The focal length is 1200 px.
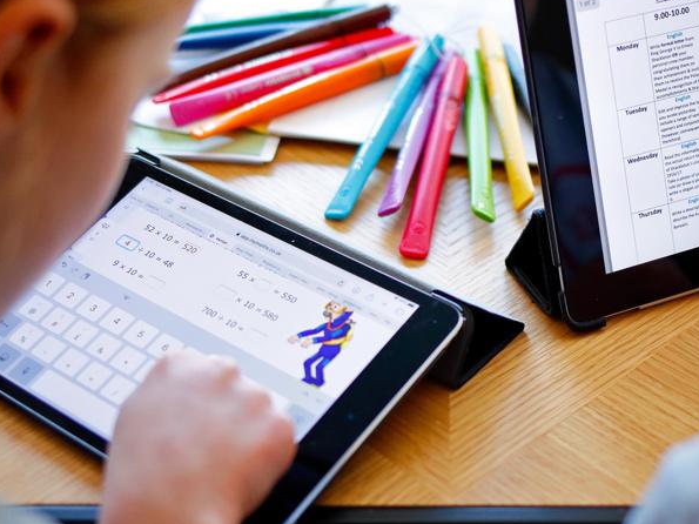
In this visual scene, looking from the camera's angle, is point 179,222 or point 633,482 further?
point 179,222

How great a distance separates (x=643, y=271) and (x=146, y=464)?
0.31m

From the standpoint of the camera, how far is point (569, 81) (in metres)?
0.69

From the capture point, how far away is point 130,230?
75cm

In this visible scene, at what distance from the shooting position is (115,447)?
0.62 metres

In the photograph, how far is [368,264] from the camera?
702 mm

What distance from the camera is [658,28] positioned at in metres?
0.70

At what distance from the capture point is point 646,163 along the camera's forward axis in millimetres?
706

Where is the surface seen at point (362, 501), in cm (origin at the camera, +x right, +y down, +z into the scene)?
(1, 12, 62)

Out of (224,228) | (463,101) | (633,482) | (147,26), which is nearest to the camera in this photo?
(147,26)

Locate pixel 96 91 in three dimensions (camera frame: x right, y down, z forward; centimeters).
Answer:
(-10, -7, 51)

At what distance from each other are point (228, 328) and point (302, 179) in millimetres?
179

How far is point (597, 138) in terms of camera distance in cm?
70

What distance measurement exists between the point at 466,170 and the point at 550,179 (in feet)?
0.47

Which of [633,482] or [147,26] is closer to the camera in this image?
[147,26]

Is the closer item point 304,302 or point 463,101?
point 304,302

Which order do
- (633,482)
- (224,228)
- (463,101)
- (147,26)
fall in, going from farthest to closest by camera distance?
(463,101) > (224,228) > (633,482) > (147,26)

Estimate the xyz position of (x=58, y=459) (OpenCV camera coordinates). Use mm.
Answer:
(-152, 104, 656)

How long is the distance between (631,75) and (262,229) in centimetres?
24

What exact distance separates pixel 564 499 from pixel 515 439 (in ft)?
0.16

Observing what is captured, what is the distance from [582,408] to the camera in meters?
0.66

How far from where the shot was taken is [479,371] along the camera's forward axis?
2.24 ft

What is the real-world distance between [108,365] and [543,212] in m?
0.27
